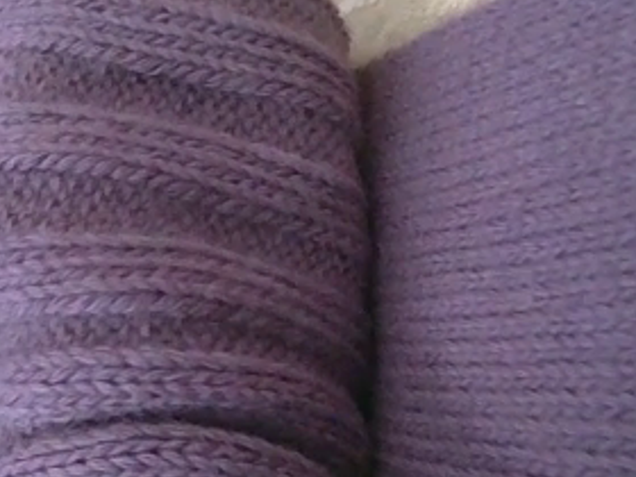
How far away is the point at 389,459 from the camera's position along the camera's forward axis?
0.280 feet

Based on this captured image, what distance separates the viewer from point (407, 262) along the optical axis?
87mm

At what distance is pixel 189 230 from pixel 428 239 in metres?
0.023

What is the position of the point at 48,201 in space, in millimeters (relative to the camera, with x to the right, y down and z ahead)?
(-23, -3, 75)

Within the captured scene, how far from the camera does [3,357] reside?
7.4 centimetres

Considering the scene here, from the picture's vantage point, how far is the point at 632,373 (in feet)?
0.235

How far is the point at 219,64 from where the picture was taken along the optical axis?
0.080 meters

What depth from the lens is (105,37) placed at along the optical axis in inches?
3.10

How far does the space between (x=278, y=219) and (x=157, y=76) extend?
0.054ft

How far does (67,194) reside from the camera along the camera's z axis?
75mm

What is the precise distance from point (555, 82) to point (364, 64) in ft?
0.073

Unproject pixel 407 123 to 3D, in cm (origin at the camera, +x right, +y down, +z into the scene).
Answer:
(0.8, -1.1, 8.9)

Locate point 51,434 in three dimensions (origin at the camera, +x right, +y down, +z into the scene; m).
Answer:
(-0.022, 0.016, 0.070)

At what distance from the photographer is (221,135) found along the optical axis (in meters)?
0.080

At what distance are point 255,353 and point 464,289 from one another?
20 mm

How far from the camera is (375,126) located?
0.093 metres
